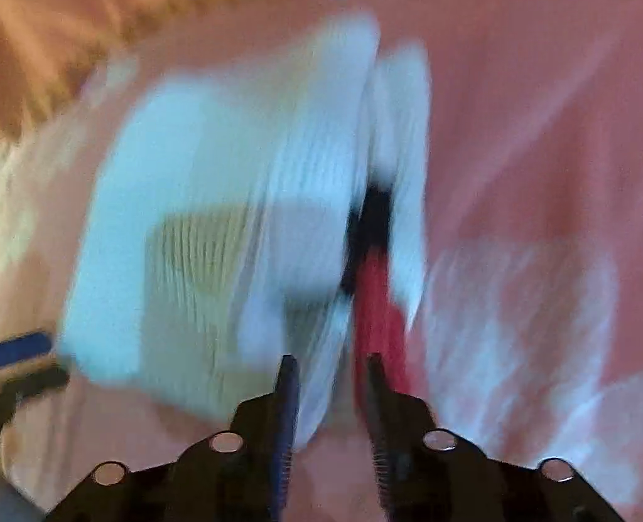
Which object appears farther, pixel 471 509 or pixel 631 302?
pixel 631 302

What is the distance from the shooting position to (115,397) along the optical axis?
0.240 meters

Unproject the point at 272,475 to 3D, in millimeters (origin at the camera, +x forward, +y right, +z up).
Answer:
(73, -11, -45)

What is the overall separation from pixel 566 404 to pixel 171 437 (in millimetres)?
225

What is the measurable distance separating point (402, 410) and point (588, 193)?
0.615 feet

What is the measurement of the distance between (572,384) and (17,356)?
33.5cm

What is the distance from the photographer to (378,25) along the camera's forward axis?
0.319 meters

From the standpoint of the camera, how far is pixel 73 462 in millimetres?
228

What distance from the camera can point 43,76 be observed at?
0.489 meters

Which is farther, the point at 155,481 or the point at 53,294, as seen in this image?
the point at 53,294

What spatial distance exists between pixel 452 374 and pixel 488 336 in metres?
0.026

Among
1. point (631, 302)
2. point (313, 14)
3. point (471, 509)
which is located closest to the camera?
point (471, 509)

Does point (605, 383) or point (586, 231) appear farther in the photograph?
point (586, 231)

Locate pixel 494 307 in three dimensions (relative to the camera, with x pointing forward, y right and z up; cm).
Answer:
(18.4, 8.9, -2.4)

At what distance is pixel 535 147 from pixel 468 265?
0.096 metres

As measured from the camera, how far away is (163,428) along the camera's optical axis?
0.217m

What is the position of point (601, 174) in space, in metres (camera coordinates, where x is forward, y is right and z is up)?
(0.192, 0.175, 0.056)

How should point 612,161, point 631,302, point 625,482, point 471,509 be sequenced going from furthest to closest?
point 612,161 > point 631,302 > point 625,482 > point 471,509

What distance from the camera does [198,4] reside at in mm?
449

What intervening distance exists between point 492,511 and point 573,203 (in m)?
0.196

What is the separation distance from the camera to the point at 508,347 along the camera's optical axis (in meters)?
0.173

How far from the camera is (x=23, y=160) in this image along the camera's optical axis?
532 mm

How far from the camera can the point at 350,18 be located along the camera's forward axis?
33.9cm
